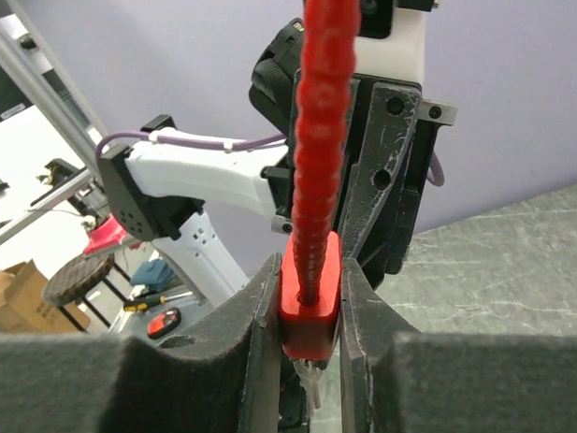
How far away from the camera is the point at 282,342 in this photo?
0.12 metres

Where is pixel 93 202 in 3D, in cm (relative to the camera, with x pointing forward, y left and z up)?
(102.1, 46.2, 3.4)

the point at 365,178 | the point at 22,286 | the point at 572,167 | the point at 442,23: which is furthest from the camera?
the point at 22,286

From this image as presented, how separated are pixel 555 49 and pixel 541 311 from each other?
1.414ft

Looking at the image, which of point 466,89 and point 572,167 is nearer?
point 466,89

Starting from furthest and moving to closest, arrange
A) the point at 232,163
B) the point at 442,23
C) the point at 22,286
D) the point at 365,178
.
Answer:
the point at 22,286, the point at 442,23, the point at 232,163, the point at 365,178

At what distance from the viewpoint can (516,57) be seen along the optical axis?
64.1 centimetres

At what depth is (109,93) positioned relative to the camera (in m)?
0.80

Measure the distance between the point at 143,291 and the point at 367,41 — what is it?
1.09 metres

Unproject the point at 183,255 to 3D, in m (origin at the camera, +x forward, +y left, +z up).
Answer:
(0.518, 0.127, -0.048)

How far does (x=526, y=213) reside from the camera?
0.72m

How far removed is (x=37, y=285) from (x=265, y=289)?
9.723ft

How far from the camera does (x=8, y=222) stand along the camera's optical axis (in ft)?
3.02

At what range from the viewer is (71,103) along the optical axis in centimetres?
83.1

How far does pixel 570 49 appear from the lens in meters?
0.62

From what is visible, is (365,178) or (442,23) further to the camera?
(442,23)

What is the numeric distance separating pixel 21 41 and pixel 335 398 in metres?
0.90

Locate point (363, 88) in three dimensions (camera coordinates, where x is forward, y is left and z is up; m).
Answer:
(0.182, -0.034, 0.058)

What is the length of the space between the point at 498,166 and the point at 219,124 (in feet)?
1.81

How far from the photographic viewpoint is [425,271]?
2.408 ft

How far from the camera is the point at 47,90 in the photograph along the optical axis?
754mm

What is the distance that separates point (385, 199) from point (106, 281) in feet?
6.41

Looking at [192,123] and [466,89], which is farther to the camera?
[192,123]
